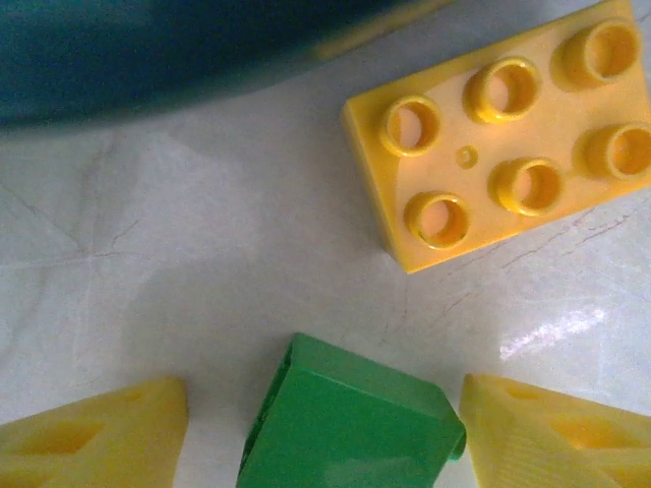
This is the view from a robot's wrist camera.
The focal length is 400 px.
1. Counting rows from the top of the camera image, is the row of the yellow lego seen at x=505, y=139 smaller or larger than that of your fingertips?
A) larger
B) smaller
B
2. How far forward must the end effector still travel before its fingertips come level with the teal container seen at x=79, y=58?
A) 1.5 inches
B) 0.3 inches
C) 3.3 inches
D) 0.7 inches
D
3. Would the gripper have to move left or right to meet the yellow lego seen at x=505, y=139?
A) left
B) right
B
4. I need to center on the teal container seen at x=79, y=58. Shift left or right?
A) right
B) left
B
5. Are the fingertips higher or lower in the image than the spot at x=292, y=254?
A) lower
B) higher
A
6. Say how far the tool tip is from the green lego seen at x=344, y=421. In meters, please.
0.014 meters
